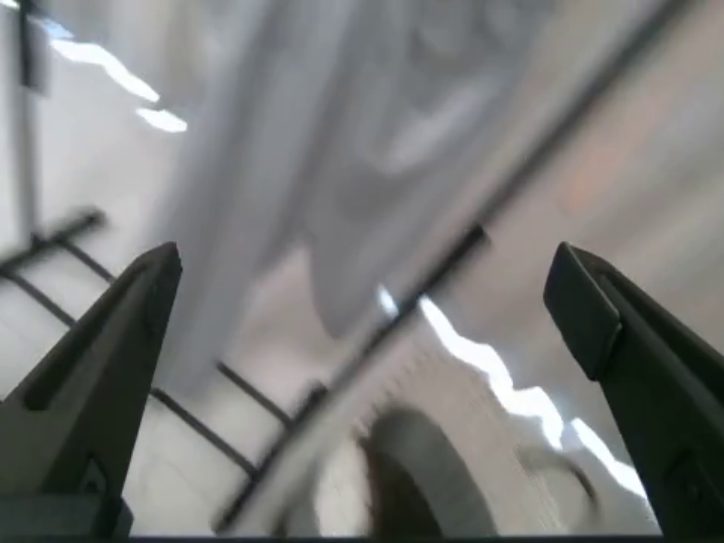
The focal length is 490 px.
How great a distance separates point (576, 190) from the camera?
1140mm

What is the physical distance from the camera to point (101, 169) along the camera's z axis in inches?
51.51

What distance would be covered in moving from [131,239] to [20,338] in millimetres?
364

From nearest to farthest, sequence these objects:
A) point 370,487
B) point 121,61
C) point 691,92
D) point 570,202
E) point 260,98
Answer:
point 260,98 → point 370,487 → point 691,92 → point 570,202 → point 121,61

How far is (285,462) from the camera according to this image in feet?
3.464

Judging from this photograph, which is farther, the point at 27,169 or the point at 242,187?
the point at 27,169

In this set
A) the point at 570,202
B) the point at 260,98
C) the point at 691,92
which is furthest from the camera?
the point at 570,202

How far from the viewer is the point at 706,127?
3.161ft

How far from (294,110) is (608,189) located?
2.858 ft

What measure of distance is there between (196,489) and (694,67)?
1.240 meters

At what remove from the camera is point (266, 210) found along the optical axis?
22.85 inches

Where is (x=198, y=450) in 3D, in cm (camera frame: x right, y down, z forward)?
(-34.1, 37.1, 99.0)

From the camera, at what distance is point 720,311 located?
3.713ft

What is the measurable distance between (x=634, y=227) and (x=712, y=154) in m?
0.204

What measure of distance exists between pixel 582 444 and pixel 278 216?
4.267 feet

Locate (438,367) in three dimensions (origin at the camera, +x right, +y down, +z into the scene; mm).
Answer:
(140, 177, 917)

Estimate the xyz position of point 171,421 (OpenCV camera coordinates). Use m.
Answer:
(-0.402, 0.316, 1.000)

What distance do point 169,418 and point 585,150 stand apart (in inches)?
41.82

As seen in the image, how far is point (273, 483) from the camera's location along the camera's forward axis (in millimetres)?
1020

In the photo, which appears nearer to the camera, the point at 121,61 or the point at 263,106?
the point at 263,106

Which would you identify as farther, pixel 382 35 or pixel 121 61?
pixel 121 61

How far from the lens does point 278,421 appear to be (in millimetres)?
1109

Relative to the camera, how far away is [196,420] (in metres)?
1.025
